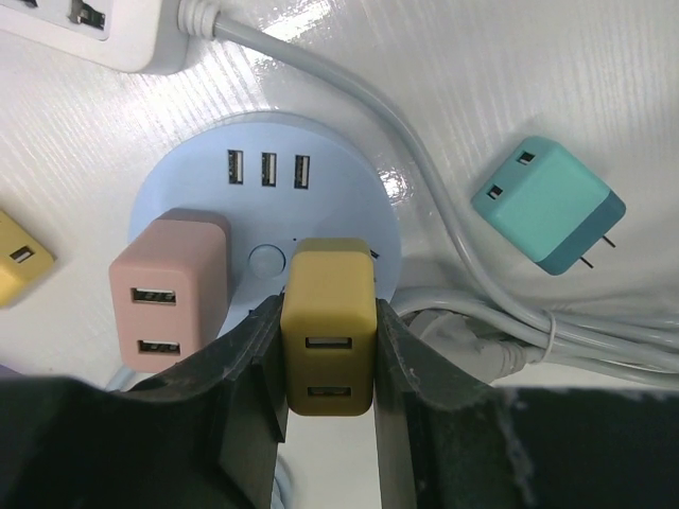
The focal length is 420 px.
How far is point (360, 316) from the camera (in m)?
0.11
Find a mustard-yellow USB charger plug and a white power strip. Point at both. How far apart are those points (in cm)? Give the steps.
Mustard-yellow USB charger plug: at (330, 319), depth ≈ 10.9 cm
White power strip: at (97, 25), depth ≈ 12.7 cm
Difference across the image ≈ 11.4 cm
Depth difference = 12.7 - 10.9 = 1.8 cm
Distance = sqrt(difference across the image^2 + depth difference^2) = sqrt(11.4^2 + 1.8^2) = 11.5 cm
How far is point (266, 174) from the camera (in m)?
0.15
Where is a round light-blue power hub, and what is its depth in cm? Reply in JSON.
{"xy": [266, 180], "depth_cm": 15.0}
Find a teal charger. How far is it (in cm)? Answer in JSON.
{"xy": [546, 207], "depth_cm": 16.2}
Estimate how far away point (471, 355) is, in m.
0.17
